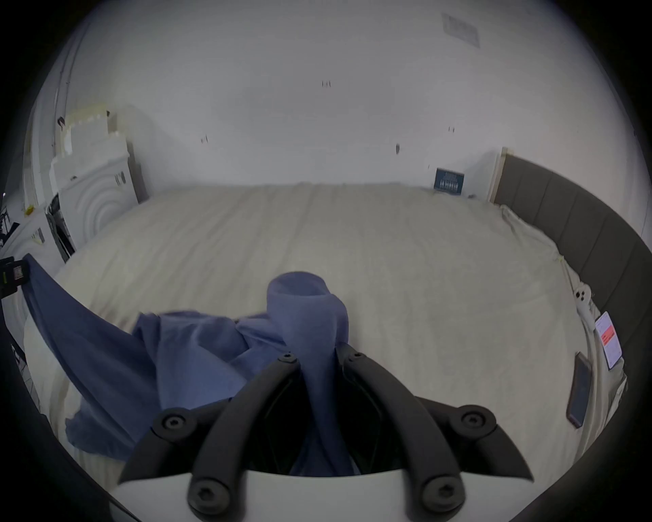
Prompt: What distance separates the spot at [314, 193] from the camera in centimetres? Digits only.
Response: 66.1

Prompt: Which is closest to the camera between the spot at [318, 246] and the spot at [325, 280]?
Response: spot at [325, 280]

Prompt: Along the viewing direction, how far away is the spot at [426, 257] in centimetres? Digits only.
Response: 35.2

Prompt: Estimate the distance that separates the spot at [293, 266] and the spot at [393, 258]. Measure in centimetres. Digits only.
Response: 18.3

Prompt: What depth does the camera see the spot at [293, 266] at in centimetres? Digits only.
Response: 33.0

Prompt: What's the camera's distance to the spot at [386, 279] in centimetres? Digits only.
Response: 30.6

